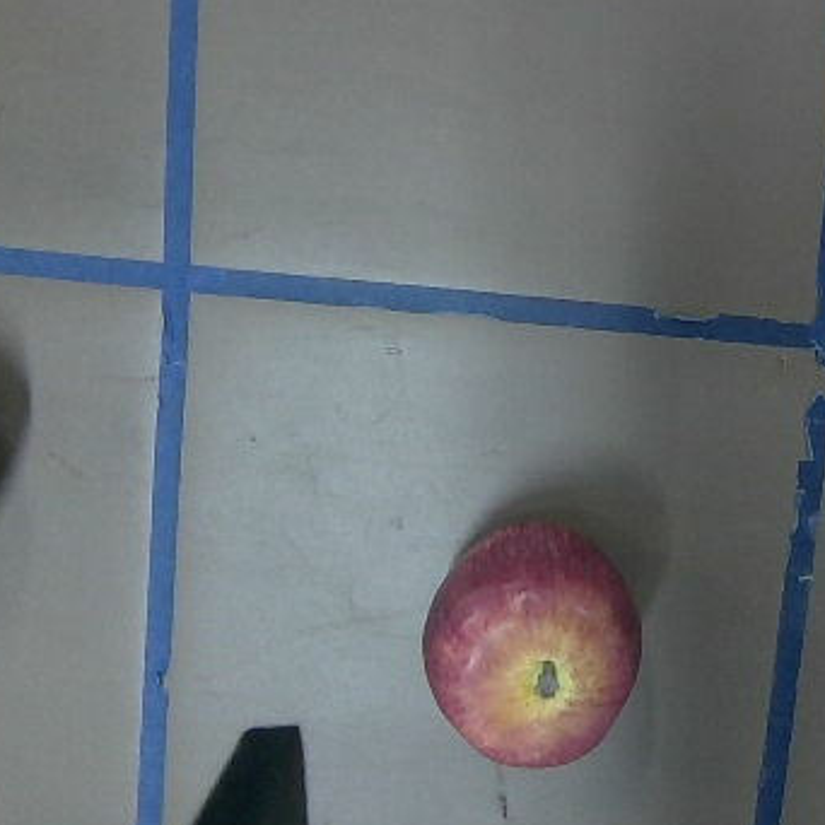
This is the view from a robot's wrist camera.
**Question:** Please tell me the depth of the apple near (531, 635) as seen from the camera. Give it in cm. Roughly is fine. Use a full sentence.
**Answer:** The apple near (531, 635) sits 36 cm from the camera.

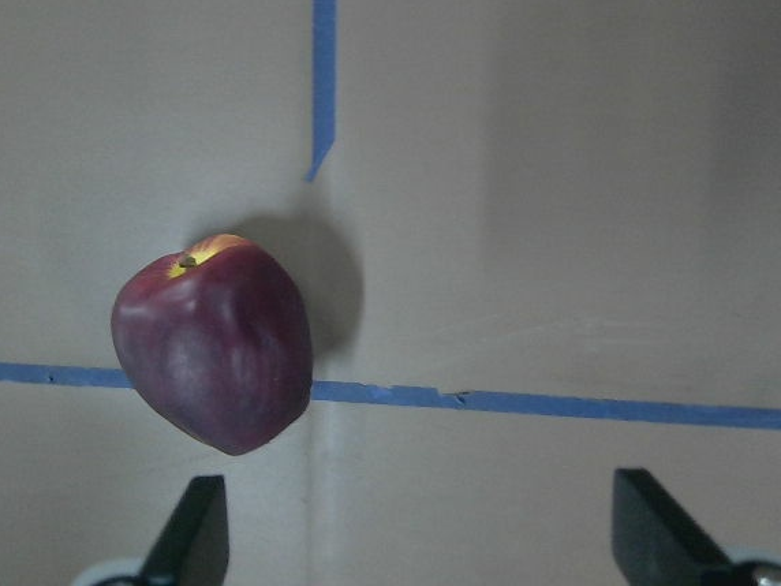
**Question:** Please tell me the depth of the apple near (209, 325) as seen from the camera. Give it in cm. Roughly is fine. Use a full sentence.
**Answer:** The apple near (209, 325) sits 23 cm from the camera.

